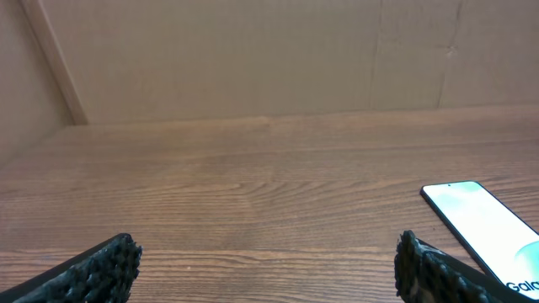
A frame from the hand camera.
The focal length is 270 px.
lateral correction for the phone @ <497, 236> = right
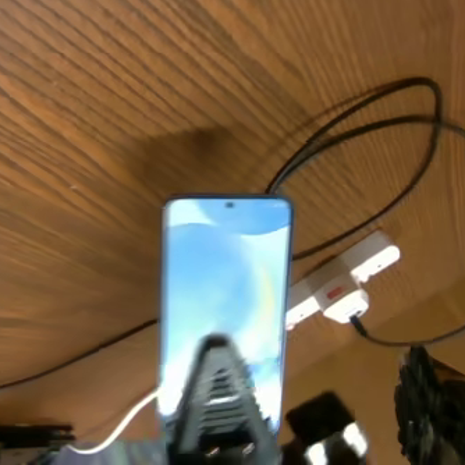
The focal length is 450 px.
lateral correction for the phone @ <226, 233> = right
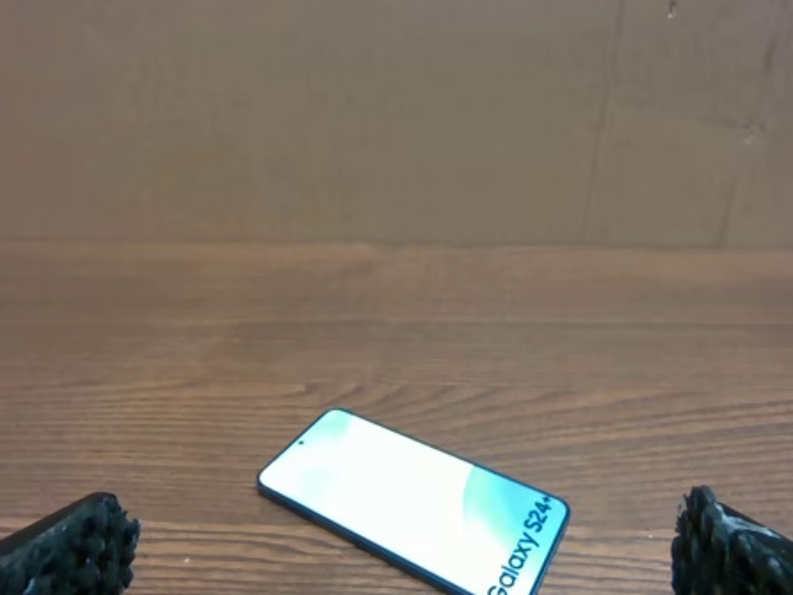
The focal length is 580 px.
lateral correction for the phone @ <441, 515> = right
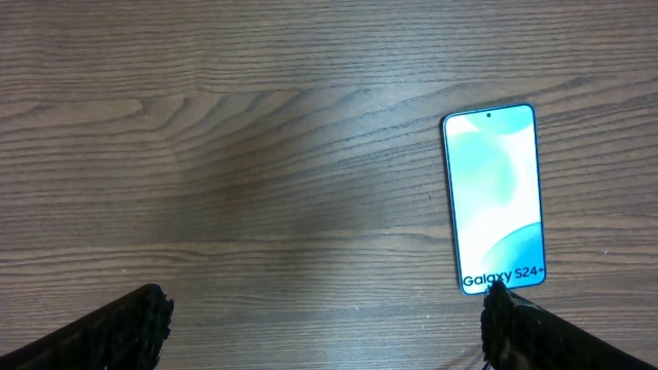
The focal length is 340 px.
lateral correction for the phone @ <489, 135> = right
